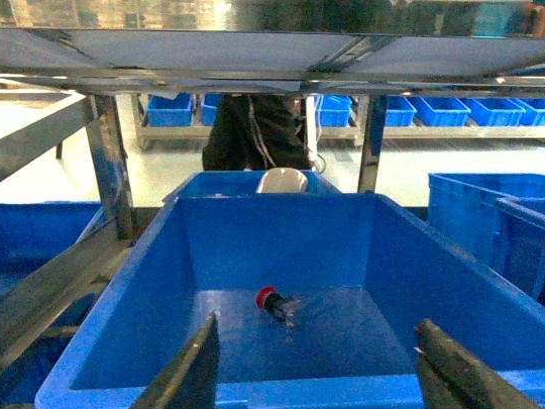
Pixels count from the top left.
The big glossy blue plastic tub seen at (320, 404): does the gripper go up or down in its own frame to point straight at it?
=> Down.
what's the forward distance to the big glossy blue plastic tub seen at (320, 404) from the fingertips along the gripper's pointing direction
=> 7 centimeters.
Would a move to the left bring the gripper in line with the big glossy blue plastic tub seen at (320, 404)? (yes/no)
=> No.
